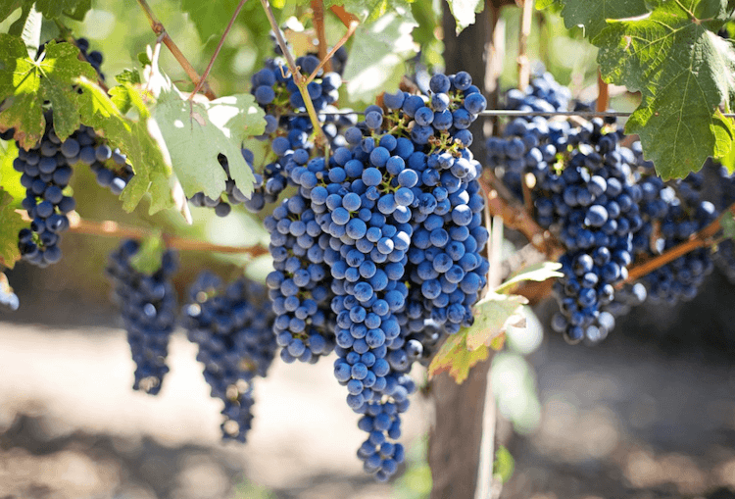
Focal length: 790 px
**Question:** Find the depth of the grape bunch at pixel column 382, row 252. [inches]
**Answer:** 19.0 inches

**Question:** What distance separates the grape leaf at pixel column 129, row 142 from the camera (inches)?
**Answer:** 19.2 inches

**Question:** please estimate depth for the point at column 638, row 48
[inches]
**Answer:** 19.7 inches

